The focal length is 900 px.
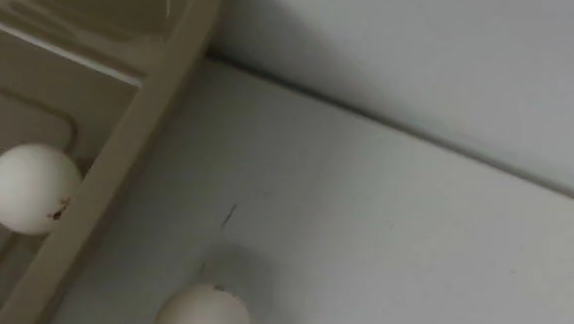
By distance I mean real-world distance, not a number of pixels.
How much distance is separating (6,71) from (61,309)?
0.404 ft

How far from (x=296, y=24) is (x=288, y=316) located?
0.13 metres

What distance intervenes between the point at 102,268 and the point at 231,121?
0.09 metres

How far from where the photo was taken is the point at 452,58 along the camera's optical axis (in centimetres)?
38.2

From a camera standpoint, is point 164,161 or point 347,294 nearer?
point 347,294

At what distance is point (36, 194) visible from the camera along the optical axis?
1.296 ft

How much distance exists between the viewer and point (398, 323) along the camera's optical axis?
39.2 cm

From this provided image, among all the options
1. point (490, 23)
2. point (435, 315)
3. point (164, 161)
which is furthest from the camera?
point (164, 161)

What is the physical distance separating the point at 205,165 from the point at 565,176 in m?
0.17

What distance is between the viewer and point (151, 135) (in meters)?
0.34

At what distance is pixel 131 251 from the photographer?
1.362 ft

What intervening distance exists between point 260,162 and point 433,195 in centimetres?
8.3

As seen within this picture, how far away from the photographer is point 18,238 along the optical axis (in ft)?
1.37

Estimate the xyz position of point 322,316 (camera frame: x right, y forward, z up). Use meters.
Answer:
(0.016, 0.396, -0.068)

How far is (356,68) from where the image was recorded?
1.400ft

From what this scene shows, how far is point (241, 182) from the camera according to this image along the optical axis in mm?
425

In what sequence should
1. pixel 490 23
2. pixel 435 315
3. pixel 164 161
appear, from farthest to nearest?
pixel 164 161, pixel 435 315, pixel 490 23

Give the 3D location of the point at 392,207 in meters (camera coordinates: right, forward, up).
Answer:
(0.049, 0.414, -0.021)

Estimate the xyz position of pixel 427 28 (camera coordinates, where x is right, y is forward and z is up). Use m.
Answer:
(0.058, 0.372, 0.055)

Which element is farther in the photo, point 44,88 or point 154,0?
point 44,88

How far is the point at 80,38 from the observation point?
18.08 inches

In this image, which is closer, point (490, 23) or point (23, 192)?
point (490, 23)

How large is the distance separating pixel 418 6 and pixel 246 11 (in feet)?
0.32
